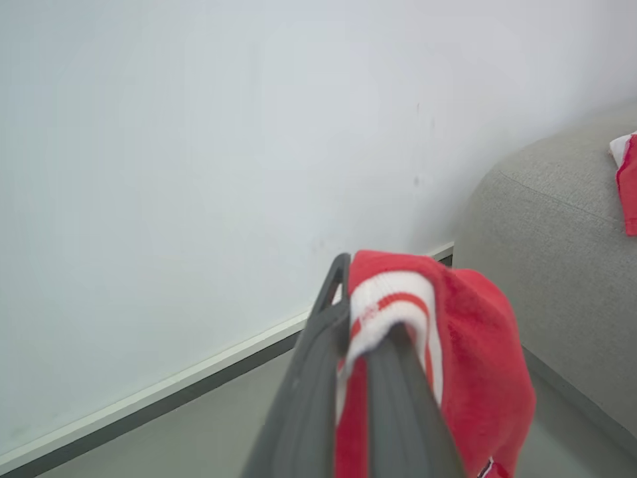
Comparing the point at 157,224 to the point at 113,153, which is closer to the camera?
the point at 113,153

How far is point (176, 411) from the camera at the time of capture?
52.0cm

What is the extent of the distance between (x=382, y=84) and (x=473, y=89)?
18.4cm

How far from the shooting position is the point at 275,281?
20.27 inches

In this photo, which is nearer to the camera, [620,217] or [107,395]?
[620,217]

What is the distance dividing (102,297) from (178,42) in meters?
0.304

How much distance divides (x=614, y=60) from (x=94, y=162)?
3.197 feet

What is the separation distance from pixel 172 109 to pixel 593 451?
690mm

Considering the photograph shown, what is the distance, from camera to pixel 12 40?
0.280 metres

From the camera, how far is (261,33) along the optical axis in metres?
0.354

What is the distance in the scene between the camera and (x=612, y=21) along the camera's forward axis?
56.7cm

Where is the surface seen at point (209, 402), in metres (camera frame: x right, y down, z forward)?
(-0.177, 0.267, 0.526)

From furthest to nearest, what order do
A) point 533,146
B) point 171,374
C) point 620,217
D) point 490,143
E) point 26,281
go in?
point 490,143, point 171,374, point 533,146, point 26,281, point 620,217

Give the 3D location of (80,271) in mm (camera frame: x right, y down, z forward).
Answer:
(-271, 37, 385)

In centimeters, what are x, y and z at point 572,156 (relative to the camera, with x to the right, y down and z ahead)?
(33.0, -10.9, 38.2)

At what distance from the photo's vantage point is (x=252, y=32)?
35.0 cm

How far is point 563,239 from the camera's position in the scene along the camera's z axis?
1.106ft

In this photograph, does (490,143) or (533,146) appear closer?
(533,146)

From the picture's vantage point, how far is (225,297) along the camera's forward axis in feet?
1.602

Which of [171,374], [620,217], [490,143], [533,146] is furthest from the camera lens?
[490,143]

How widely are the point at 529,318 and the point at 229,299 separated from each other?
424mm

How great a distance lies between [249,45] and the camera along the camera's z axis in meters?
0.355

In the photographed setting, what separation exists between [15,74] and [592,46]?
0.892 m
